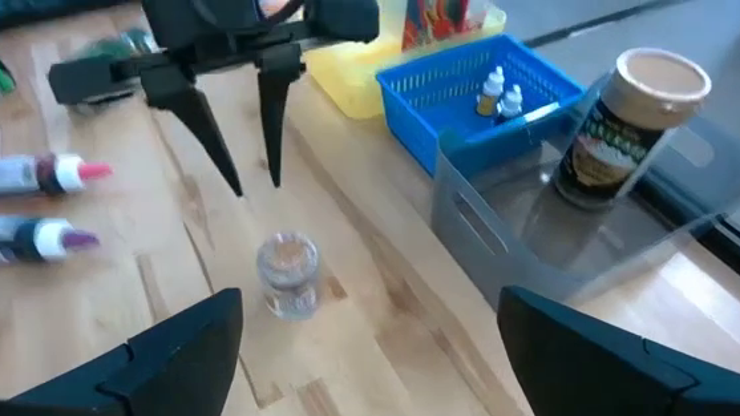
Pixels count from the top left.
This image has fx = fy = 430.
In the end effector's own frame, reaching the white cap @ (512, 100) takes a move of 0.143 m right, 0.035 m up and 0.307 m forward.
